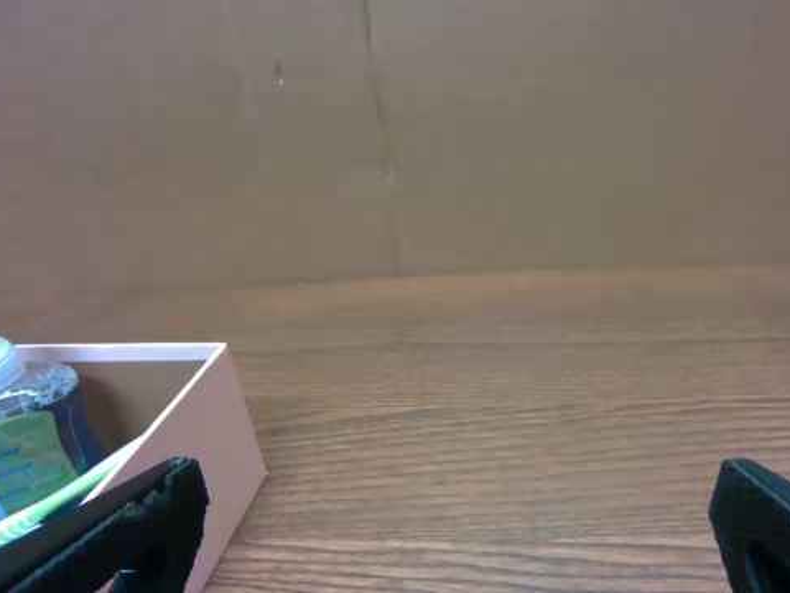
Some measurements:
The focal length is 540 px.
1. On which side, left or right, of the fingers is the bottle?
a: right
b: left
b
2. Approach-axis distance from fingertips to the bottle, please.
a: 152 mm
b: 103 mm
a
